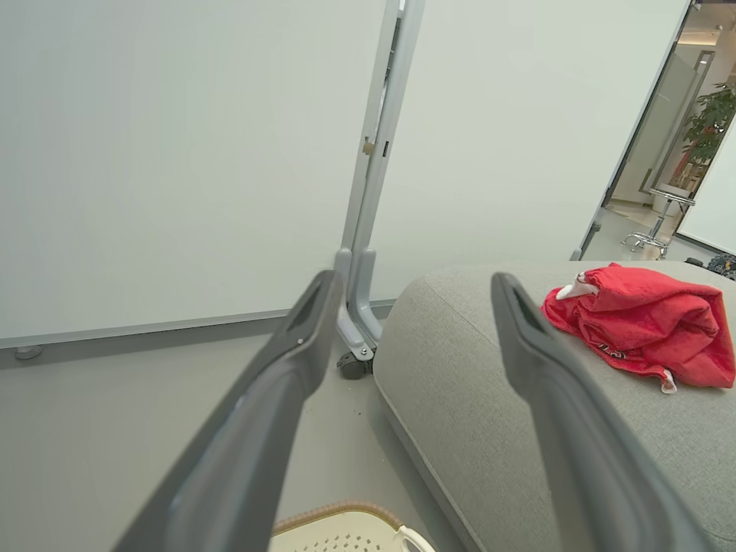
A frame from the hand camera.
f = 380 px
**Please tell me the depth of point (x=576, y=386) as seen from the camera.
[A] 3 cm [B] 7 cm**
B

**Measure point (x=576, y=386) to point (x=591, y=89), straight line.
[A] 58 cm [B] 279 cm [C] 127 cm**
C

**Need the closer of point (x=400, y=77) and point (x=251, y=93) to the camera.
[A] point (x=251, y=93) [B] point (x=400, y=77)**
A

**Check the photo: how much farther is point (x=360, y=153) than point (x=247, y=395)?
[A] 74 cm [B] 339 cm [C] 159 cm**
A

